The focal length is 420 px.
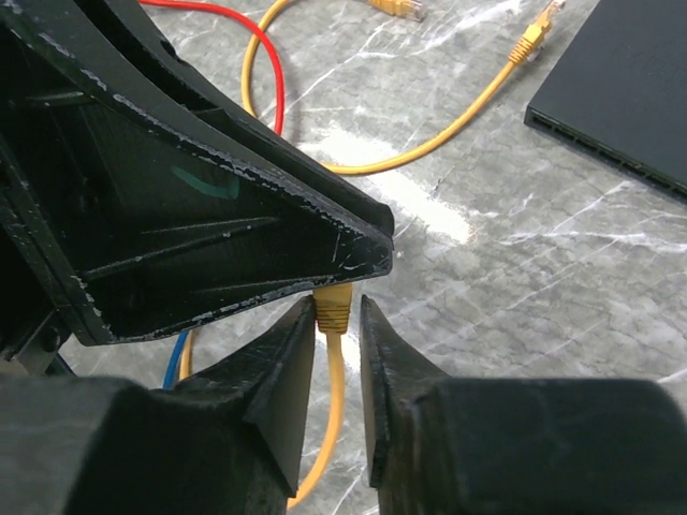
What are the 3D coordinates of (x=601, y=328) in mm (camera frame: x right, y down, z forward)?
(148, 44, 248)

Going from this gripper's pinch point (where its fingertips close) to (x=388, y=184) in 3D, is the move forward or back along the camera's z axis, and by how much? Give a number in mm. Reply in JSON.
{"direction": "forward", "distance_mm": 149}

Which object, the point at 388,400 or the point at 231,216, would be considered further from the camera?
the point at 231,216

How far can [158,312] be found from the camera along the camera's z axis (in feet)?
0.390

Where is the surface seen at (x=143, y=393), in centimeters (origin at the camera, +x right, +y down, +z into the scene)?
(-1.9, 1.2, 3.8)

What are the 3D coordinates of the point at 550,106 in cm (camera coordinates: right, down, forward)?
(11.7, -8.8, 24.8)

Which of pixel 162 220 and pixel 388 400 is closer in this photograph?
pixel 388 400

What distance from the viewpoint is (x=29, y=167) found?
0.283ft

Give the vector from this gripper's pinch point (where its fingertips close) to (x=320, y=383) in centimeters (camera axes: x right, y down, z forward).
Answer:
(-1.6, 7.2, 14.7)

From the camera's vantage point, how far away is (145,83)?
0.092 meters

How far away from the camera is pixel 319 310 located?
0.465 feet

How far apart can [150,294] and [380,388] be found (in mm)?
82

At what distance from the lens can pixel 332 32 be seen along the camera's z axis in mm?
326

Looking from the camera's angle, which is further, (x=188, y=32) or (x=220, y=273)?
(x=188, y=32)

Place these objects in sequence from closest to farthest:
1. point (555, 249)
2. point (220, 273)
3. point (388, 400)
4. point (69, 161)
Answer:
point (388, 400)
point (69, 161)
point (220, 273)
point (555, 249)

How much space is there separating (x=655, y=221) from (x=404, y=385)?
246 mm

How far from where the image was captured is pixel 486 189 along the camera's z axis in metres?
0.278

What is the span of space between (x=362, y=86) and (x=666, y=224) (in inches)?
8.56

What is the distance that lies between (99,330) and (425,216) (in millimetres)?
219

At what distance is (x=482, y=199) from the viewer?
0.278 metres

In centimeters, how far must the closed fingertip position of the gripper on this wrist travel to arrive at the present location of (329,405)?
16.7

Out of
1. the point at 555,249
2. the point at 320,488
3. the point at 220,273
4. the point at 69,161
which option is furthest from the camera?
the point at 320,488

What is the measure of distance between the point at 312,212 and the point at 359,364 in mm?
197

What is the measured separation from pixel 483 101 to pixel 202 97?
21.7 centimetres

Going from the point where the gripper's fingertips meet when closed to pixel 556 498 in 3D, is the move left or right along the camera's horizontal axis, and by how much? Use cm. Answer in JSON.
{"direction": "right", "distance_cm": 1.9}

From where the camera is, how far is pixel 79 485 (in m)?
0.030

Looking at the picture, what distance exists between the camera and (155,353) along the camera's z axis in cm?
34.2
